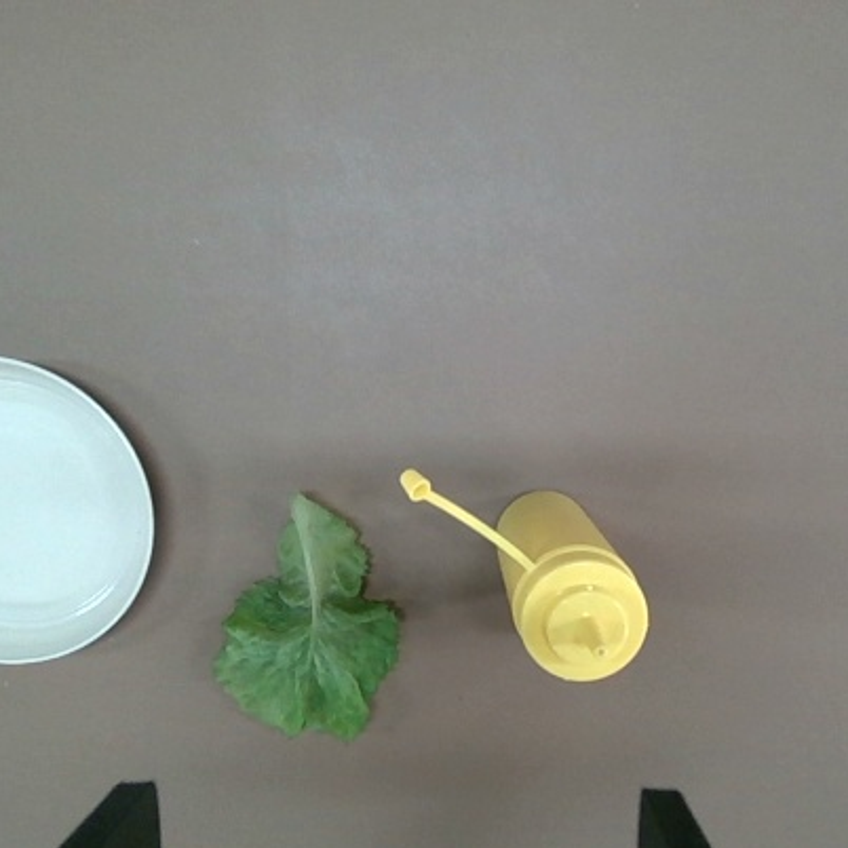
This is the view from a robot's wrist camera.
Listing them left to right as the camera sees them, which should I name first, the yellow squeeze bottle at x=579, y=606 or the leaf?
the leaf
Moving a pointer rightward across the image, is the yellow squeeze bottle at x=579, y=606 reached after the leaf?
yes
